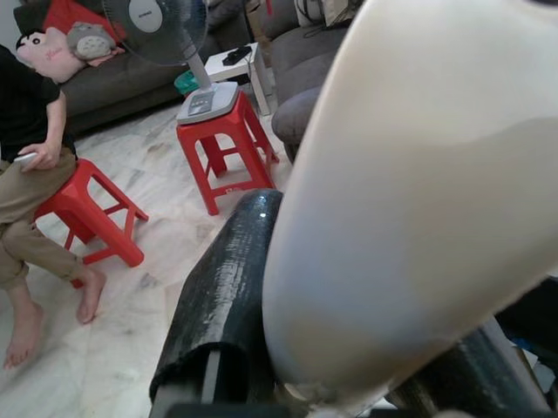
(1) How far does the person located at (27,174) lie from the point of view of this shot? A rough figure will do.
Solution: About 110 centimetres
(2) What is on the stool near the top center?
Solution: It is an electric fan.
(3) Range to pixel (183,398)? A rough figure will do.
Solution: About 6 centimetres
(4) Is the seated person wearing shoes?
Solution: No, the person is barefoot.
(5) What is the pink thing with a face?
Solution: It is a plush toy.
